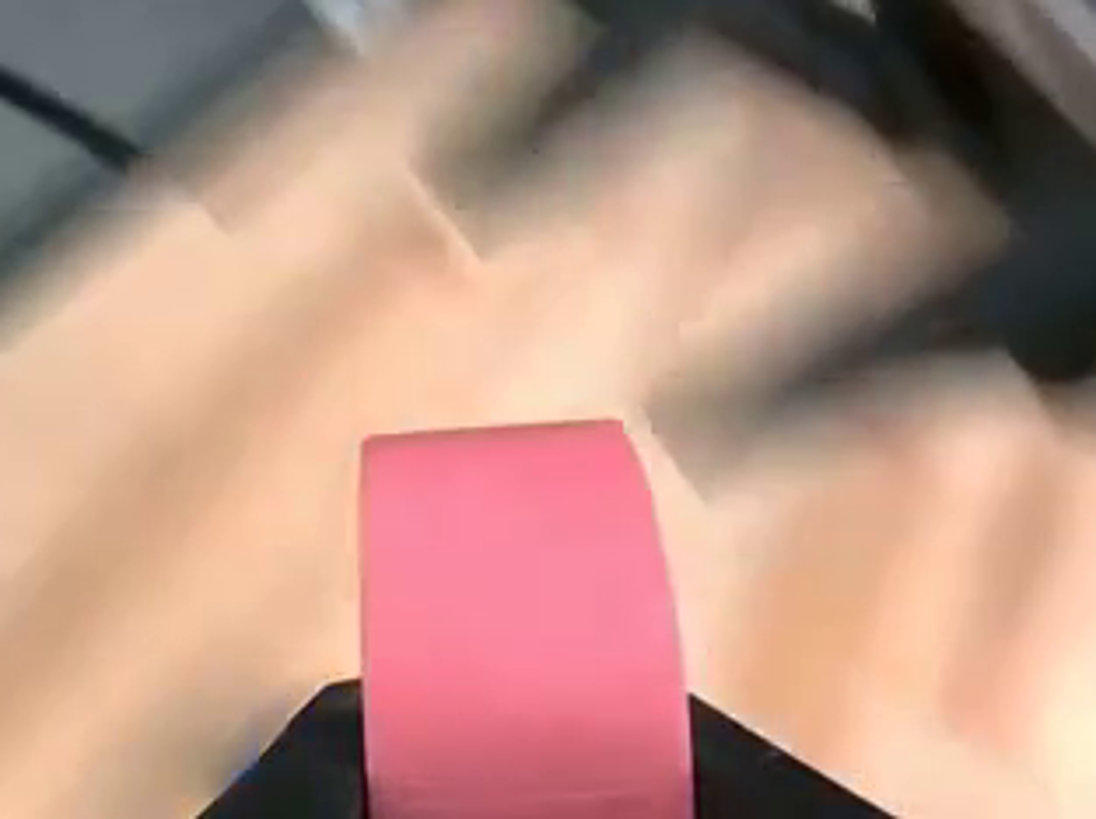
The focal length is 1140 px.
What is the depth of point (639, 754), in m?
0.084
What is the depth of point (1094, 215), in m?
0.117
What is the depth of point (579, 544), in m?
0.091
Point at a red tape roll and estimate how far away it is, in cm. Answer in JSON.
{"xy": [523, 659], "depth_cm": 8.6}
